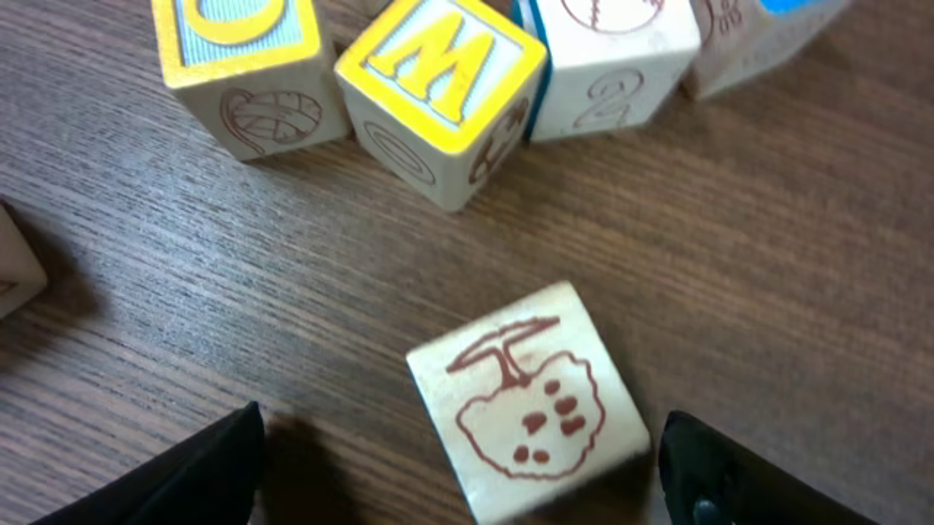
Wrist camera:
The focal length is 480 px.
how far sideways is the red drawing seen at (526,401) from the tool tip 1.0 cm right
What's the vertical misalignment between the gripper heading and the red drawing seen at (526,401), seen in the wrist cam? 2.0 cm up
